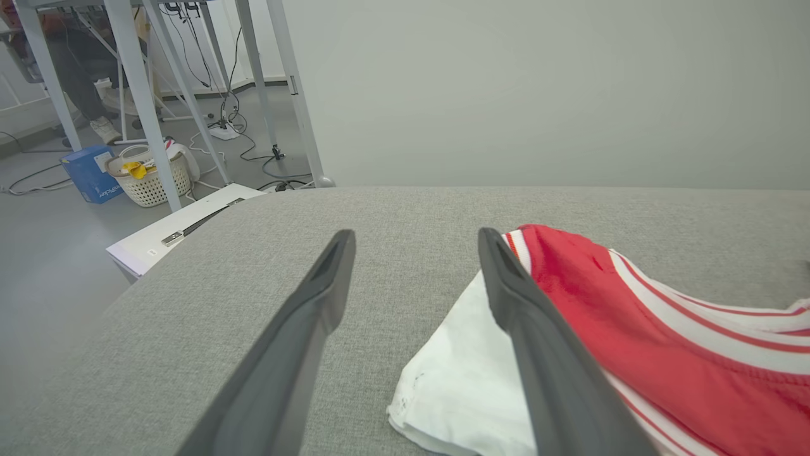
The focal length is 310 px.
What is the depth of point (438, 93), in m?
0.525
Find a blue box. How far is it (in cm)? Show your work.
Position in the image: (89, 180)
Edges: (83, 148), (102, 202)
Size in pixels = sqrt((102 - 83)^2 + (202 - 148)^2) = 57 px
Real size ≈ 19.4 cm
Depth = focal length * real size / size in pixels = 310 * 19.4 / 57 = 105.5 cm
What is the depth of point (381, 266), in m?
0.245
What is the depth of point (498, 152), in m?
0.567
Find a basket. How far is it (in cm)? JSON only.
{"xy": [149, 178], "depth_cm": 96.2}
